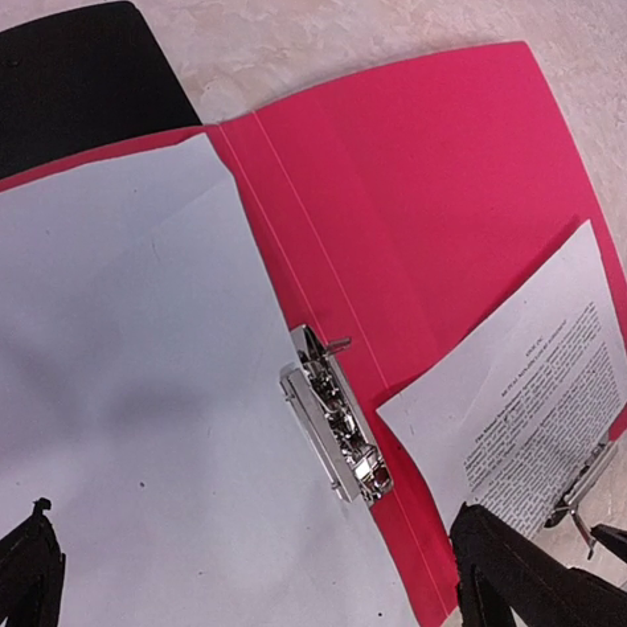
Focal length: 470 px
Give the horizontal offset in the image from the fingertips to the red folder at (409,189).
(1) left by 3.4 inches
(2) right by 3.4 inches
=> (2)
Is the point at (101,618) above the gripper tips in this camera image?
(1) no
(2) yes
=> (1)
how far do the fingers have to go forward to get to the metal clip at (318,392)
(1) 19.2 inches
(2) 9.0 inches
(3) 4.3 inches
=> (3)
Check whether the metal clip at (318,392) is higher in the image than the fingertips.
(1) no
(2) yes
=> (2)
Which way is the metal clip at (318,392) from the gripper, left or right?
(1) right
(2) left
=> (1)
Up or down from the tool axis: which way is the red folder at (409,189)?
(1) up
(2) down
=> (1)
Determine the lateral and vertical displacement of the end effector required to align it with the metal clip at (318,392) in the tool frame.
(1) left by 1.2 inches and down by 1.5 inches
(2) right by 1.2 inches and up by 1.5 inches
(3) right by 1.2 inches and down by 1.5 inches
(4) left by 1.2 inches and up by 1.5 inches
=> (3)
